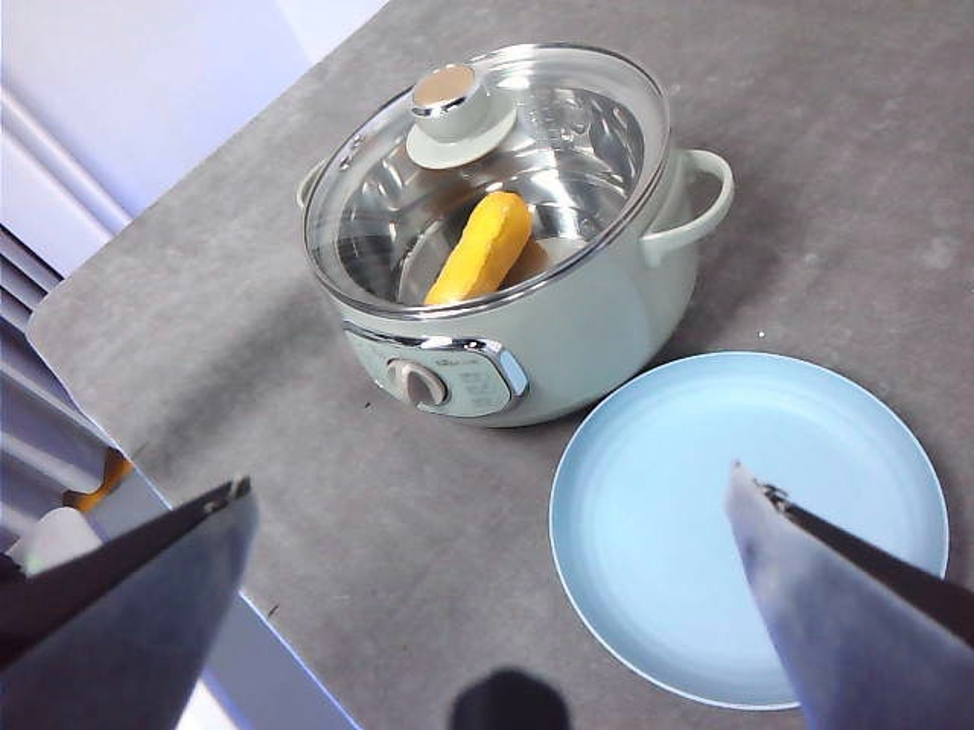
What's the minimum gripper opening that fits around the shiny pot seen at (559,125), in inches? roughly 9.3 inches
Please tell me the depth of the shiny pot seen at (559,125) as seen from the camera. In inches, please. roughly 18.6 inches
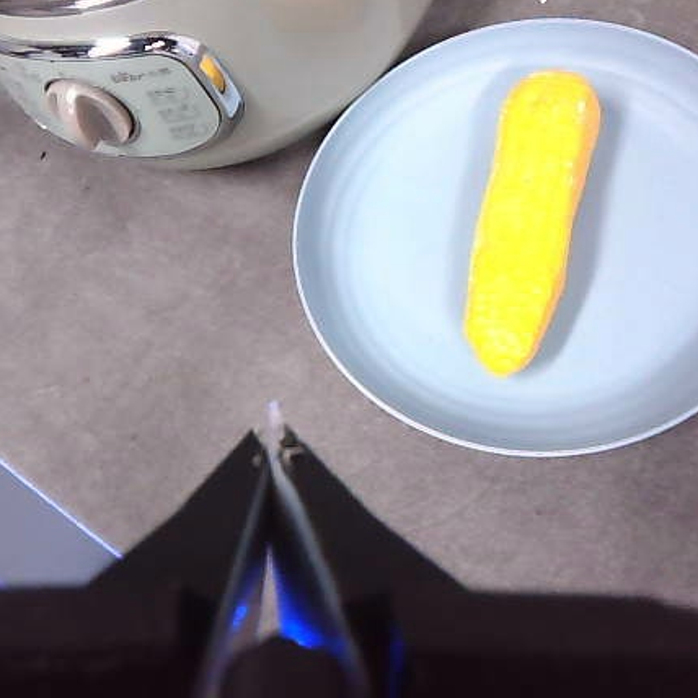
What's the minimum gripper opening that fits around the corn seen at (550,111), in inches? roughly 1.4 inches
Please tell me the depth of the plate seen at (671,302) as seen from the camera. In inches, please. roughly 11.8 inches
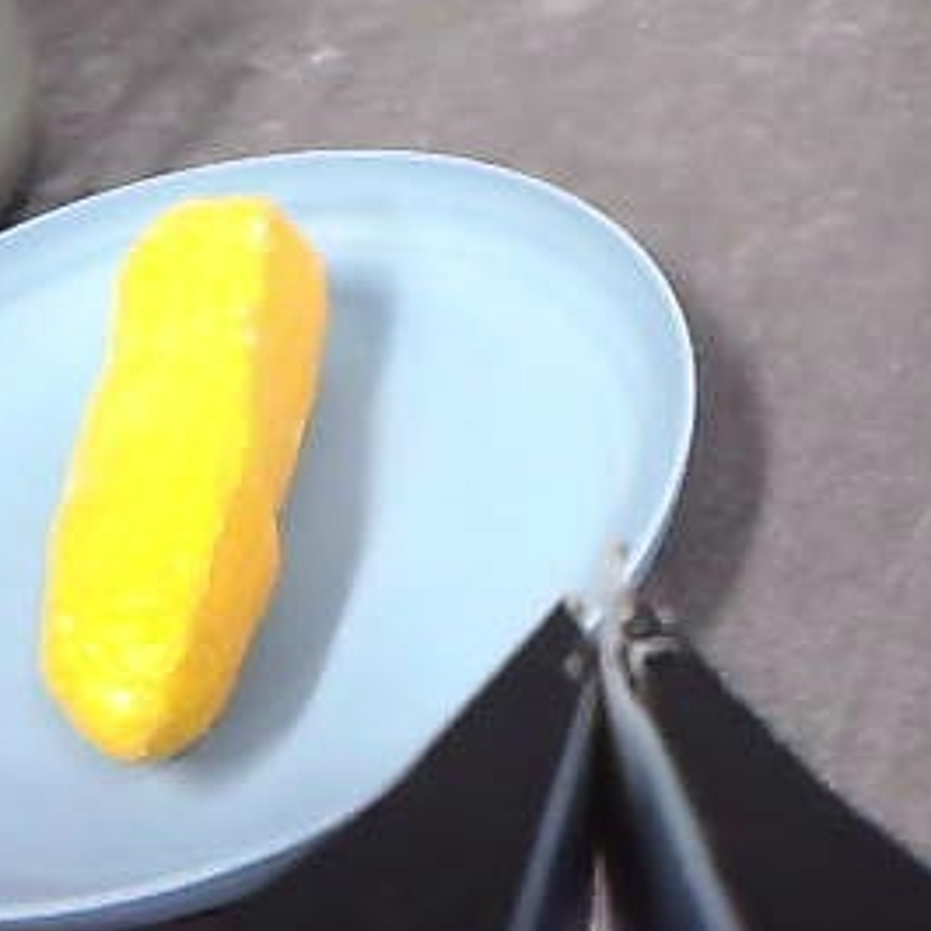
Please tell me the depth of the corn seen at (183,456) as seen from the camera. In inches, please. roughly 10.9 inches
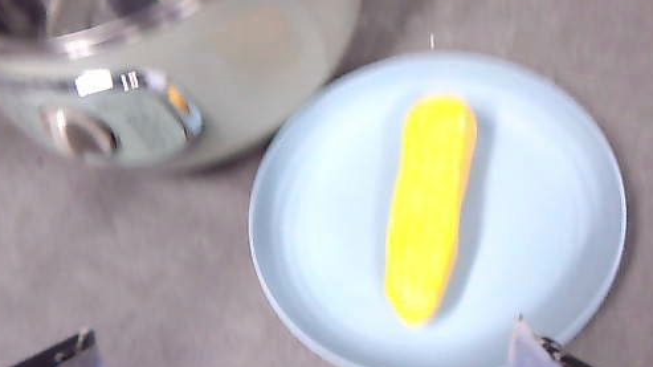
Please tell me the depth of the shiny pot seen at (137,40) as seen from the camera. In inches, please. roughly 11.0 inches
